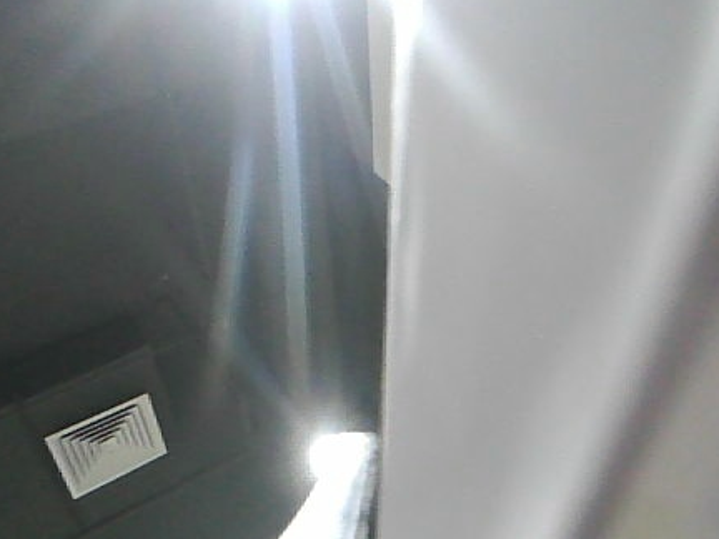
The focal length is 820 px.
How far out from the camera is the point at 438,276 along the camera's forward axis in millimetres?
64

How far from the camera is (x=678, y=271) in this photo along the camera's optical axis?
0.110m

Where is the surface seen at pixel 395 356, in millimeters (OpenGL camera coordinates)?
(3, -8, -71)

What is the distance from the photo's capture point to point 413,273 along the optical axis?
6.7 cm

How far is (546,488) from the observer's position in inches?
2.58

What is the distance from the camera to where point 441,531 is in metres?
0.072

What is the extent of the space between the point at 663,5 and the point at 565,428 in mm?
31

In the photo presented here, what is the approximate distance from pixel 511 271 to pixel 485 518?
2.3cm

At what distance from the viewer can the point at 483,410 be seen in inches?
2.61

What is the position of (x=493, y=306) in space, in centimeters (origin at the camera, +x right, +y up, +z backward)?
(1.0, -0.3, -6.1)

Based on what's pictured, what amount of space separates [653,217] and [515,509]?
0.085 ft

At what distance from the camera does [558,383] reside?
0.202 feet

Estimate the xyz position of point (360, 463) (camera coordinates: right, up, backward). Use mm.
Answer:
(0, -24, -103)

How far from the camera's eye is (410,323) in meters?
0.068

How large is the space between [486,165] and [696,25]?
0.017 meters

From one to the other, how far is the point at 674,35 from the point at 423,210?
2.1 cm

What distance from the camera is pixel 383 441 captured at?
77mm
